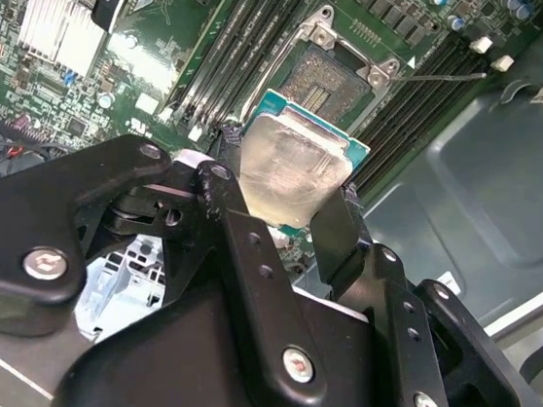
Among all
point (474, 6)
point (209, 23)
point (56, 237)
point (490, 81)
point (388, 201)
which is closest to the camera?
point (56, 237)

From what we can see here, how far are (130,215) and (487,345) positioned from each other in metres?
0.097

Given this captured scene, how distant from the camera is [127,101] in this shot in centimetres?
26.5

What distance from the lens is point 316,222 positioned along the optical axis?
6.12 inches

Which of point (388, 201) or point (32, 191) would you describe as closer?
point (32, 191)

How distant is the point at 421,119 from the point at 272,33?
12.0 cm

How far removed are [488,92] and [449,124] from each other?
3.1 cm

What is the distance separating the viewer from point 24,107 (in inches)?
10.44

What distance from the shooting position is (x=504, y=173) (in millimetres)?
224

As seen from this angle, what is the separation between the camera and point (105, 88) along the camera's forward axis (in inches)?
10.04

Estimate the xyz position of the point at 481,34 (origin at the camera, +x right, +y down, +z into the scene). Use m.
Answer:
(0.124, -0.100, 0.229)

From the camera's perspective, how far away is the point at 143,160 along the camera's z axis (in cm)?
9.8

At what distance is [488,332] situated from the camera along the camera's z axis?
177mm

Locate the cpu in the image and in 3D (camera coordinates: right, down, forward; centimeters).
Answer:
[291, 163], at (0.7, -1.5, 14.4)

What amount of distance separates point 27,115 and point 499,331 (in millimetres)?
317

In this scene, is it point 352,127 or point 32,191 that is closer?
point 32,191

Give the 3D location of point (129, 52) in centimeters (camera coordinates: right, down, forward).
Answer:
(-9.2, -9.8, 24.6)

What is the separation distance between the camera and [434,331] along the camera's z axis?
10.7 cm
